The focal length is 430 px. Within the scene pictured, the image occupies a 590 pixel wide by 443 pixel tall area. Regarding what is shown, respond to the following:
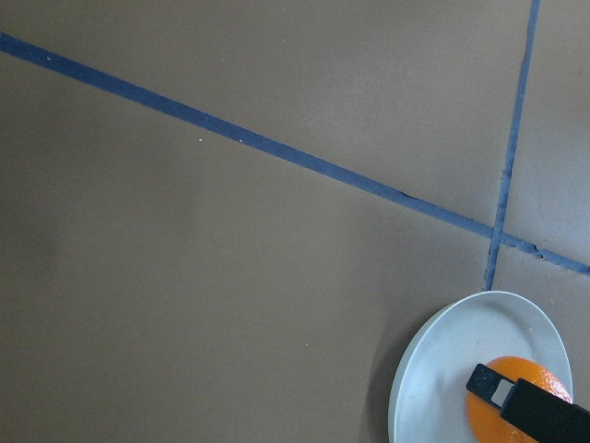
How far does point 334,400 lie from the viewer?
302 mm

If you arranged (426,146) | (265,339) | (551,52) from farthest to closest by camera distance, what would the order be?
(551,52), (426,146), (265,339)

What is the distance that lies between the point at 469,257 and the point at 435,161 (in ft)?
0.277

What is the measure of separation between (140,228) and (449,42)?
0.288 m

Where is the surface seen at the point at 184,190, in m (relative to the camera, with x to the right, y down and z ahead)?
(-0.069, -0.021, 0.266)

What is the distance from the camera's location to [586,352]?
41.2 cm

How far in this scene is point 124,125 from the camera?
254mm

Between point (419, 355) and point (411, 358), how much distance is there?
0.074ft

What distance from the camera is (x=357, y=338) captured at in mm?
311

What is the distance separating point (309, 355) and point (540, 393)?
14.8 cm

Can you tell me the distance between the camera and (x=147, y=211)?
0.843ft

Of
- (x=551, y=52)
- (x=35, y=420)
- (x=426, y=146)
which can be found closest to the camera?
(x=35, y=420)

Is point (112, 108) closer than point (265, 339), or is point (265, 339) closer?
point (112, 108)

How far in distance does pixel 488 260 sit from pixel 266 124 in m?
0.222

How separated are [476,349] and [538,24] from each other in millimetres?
307

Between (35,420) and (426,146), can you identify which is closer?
(35,420)

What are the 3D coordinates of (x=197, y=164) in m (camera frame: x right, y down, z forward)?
(-0.061, -0.037, 0.270)

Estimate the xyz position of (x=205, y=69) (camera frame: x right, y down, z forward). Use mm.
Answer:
(-58, -99, 274)

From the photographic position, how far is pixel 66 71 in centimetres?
24.3

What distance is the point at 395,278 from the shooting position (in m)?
0.327

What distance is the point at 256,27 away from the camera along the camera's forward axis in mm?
289

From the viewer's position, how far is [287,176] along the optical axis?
294 mm

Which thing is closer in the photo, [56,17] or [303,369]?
[56,17]
